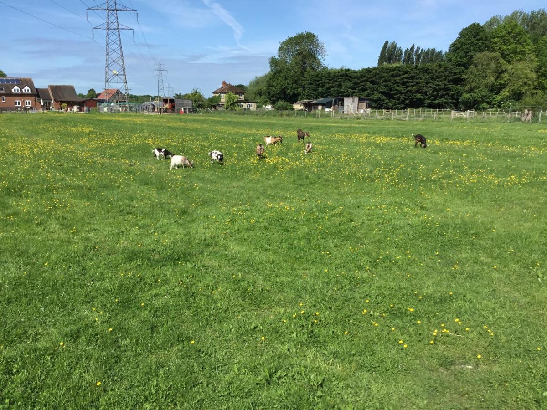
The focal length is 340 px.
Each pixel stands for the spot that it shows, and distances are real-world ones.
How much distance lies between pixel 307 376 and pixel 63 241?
6.95 metres

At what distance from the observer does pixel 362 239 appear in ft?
29.7

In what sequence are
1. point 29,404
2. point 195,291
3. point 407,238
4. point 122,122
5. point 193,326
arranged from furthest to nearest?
point 122,122 > point 407,238 > point 195,291 > point 193,326 > point 29,404

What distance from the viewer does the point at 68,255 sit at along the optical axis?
771cm

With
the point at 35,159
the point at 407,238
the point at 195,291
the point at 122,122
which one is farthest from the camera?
the point at 122,122

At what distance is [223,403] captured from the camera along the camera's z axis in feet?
13.9

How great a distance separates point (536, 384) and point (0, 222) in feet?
39.2

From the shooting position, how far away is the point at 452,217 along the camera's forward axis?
414 inches

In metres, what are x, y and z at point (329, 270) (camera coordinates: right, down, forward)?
(1.22, 1.42, 7.41)

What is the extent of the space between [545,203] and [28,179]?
1906 centimetres

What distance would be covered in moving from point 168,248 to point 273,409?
200 inches

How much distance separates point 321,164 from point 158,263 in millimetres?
11827

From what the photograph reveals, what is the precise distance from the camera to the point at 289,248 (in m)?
8.54

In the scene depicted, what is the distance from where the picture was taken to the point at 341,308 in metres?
6.16

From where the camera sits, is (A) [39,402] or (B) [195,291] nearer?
(A) [39,402]

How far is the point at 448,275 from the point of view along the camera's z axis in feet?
23.8

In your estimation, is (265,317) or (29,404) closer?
(29,404)

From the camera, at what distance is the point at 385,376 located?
466 centimetres

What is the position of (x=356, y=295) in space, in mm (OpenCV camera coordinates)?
(1576, 1732, 6527)

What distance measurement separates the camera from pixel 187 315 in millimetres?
5887

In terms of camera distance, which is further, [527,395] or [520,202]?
[520,202]

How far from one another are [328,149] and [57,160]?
15488mm

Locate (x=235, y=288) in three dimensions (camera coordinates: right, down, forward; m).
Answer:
(-0.74, 1.64, 6.76)
